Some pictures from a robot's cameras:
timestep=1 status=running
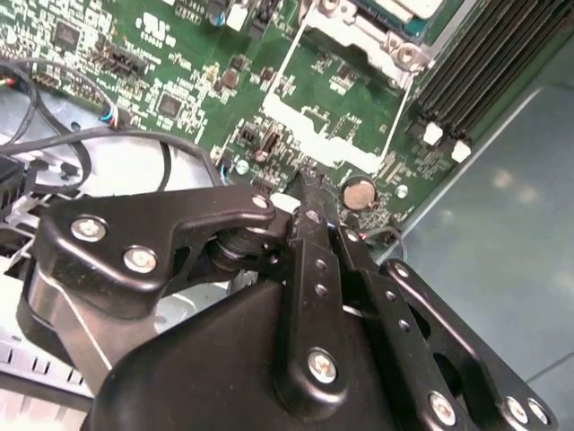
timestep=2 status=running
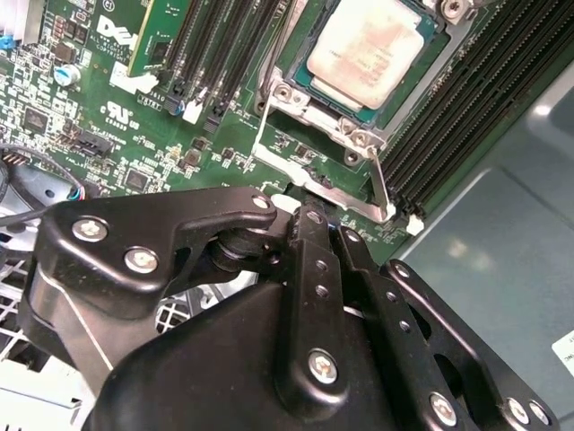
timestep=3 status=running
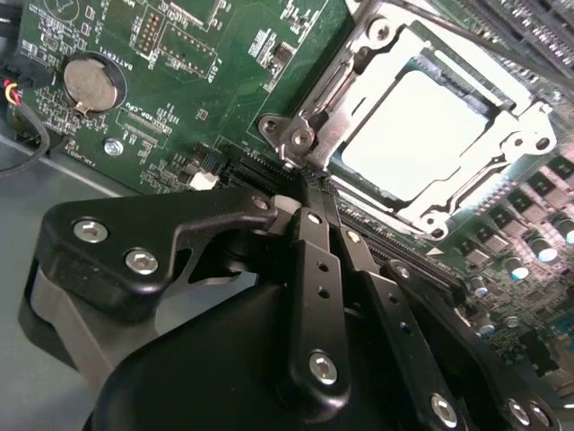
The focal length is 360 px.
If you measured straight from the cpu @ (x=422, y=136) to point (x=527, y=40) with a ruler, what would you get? Around 0.045 m
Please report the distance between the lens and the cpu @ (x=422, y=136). Around 0.135 m
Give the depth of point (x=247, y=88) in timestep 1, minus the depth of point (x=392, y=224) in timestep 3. 0.026 m
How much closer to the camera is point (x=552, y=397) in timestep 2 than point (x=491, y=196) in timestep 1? 0.068 m
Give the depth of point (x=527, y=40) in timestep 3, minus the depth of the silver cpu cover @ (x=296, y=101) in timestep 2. -0.057 m
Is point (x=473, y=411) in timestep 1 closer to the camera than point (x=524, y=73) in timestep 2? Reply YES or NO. YES
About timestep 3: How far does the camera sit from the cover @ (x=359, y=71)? Around 0.125 m
